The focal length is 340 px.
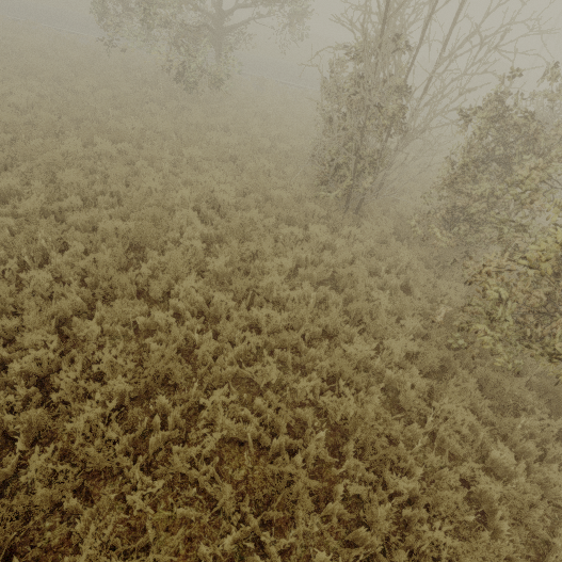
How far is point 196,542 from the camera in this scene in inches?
157

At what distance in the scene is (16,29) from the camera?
17621 mm

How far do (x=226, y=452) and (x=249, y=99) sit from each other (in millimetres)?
15346

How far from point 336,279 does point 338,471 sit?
4155mm

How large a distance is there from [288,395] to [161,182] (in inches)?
273

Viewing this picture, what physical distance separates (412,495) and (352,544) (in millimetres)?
1044

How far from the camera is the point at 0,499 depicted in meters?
3.84

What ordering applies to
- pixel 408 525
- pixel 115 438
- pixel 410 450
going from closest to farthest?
pixel 115 438
pixel 408 525
pixel 410 450

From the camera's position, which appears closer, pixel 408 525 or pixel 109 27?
pixel 408 525

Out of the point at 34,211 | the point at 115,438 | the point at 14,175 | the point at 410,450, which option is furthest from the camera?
the point at 14,175

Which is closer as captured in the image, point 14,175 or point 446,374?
point 446,374

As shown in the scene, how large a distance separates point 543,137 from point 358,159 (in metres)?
4.00

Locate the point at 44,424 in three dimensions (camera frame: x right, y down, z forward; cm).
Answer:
(-298, 180, 441)

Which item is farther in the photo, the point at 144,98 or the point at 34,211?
the point at 144,98

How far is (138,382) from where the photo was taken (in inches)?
189

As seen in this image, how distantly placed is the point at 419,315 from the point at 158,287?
5208 millimetres

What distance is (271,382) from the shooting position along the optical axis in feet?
18.4

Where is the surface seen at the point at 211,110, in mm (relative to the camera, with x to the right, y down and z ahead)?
(-3062, -7599, 14739)

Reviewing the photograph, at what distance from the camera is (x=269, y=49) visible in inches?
1210

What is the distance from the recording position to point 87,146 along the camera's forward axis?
1005cm

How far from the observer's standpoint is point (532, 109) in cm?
3240

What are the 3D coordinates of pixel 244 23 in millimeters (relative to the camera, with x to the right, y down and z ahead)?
(-1652, -11825, 15042)

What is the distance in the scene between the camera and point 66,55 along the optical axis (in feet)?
51.6
